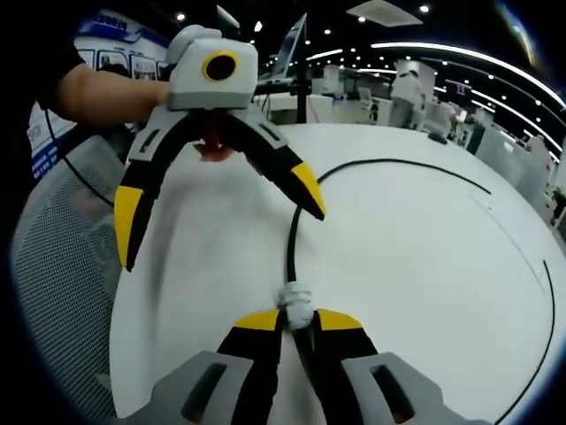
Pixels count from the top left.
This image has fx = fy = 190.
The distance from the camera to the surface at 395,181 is 27 centimetres.
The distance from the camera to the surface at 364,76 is 403 centimetres.
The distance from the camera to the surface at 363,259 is 15 centimetres.
